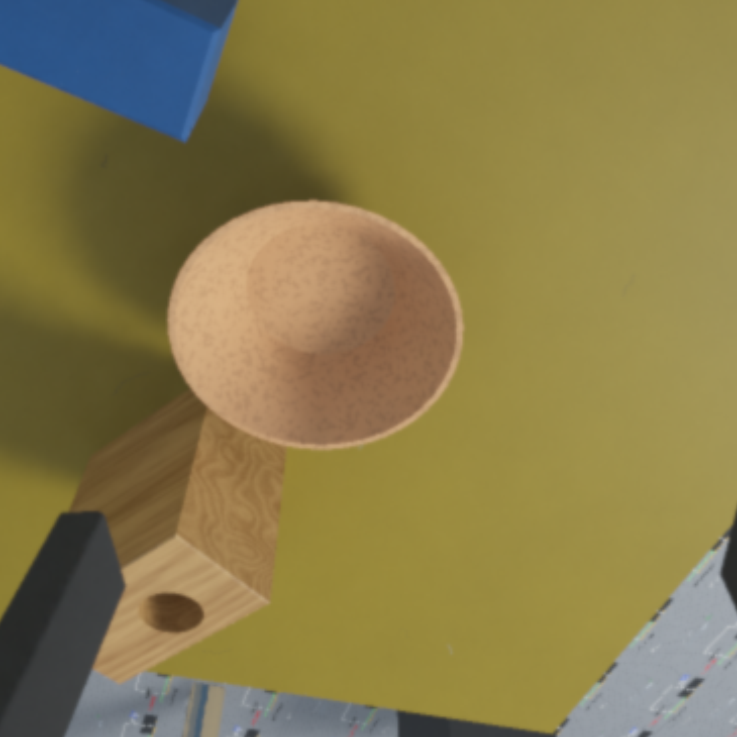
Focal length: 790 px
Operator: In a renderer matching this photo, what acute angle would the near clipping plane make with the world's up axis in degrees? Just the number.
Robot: 55
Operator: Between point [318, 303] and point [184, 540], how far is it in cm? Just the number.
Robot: 8.7
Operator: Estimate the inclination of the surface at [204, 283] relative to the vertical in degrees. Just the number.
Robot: 32
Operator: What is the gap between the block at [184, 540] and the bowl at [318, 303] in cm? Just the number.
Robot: 0.9
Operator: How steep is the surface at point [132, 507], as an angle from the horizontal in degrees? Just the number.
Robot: 90
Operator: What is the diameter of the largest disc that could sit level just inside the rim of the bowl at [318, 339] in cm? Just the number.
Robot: 8.3
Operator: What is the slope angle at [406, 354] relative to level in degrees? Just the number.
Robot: 57
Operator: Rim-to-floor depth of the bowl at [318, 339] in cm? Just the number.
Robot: 2.8
